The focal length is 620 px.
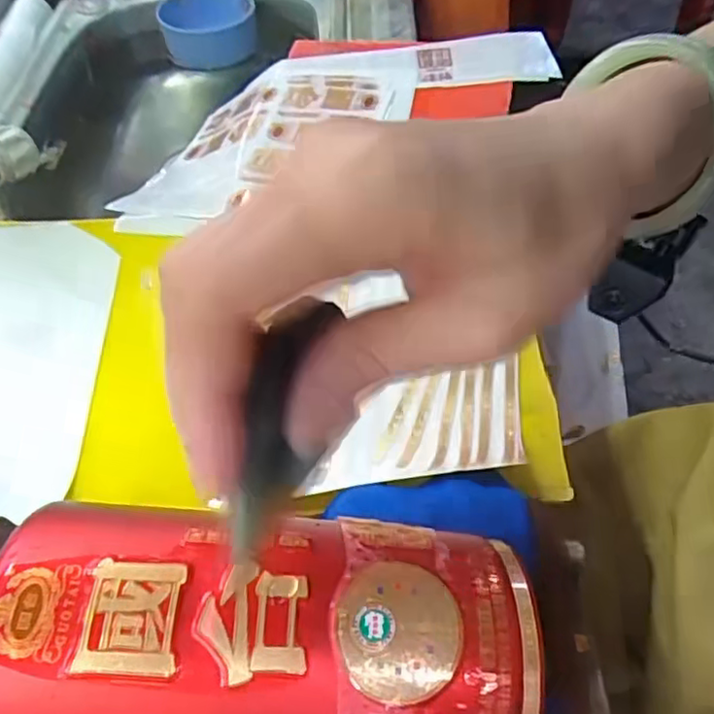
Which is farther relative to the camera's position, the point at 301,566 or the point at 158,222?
the point at 158,222

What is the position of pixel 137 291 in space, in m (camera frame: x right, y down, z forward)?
(-0.160, -0.047, 0.451)

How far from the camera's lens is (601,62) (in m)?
0.250

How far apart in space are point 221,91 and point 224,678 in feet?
2.400

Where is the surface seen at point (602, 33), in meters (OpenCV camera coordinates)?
(0.967, -1.273, 2.420)

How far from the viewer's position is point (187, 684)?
6.80 inches

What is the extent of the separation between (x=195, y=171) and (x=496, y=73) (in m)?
0.291

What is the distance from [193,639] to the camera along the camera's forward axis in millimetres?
175

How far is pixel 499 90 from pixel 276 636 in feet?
1.738

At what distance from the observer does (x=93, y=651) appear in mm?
171

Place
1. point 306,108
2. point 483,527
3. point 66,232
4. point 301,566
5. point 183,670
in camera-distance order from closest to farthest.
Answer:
point 183,670 < point 301,566 < point 483,527 < point 66,232 < point 306,108

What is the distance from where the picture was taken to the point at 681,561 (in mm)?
332

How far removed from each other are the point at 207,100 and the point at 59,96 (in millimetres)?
164

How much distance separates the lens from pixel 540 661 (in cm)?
20.2

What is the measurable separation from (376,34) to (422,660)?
67.3cm

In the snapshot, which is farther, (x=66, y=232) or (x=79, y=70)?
(x=79, y=70)

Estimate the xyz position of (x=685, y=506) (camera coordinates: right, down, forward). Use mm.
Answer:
(187, 85, 353)

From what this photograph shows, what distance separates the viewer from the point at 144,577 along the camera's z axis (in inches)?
7.20

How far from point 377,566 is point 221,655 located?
0.053 metres

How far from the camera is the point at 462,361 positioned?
0.158 m

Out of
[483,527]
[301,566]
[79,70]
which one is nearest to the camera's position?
[301,566]

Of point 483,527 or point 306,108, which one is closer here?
point 483,527

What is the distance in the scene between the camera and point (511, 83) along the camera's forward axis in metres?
0.565
